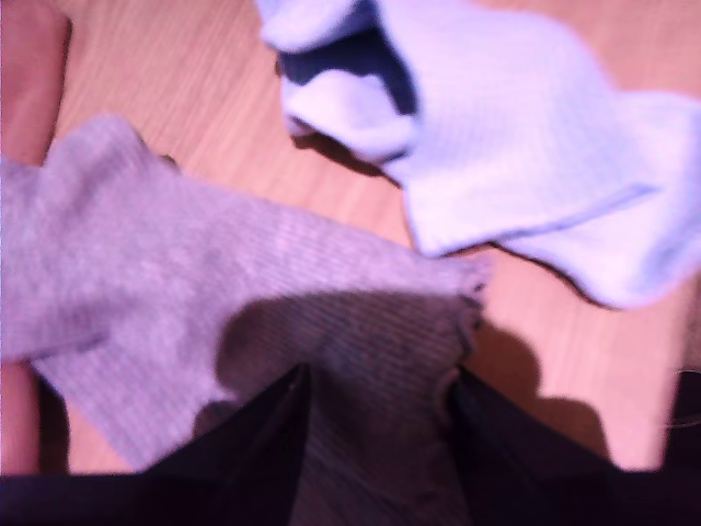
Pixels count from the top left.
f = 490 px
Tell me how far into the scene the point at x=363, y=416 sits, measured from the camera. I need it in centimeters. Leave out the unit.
12.5
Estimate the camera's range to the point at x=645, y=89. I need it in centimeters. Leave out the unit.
16.8
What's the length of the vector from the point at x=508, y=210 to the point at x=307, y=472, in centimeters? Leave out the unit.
9.1
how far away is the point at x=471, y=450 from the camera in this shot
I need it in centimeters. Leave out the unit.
10.6
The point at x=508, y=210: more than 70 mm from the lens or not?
Yes.
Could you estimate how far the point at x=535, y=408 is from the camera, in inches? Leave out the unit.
5.4
